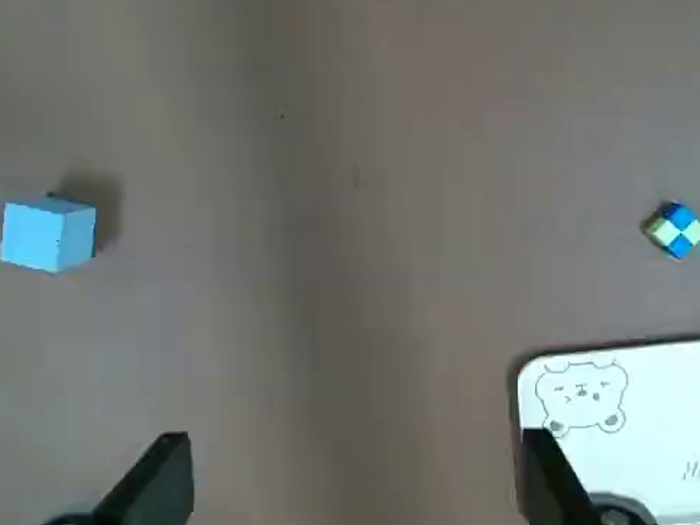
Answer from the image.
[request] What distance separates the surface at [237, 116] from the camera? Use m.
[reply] 0.581 m
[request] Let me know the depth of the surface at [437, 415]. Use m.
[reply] 0.630 m
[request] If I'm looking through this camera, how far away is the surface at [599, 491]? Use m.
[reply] 0.630 m
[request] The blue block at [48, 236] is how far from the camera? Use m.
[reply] 0.568 m
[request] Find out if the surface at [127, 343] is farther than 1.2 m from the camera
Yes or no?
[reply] No
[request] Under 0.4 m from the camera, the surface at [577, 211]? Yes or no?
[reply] No
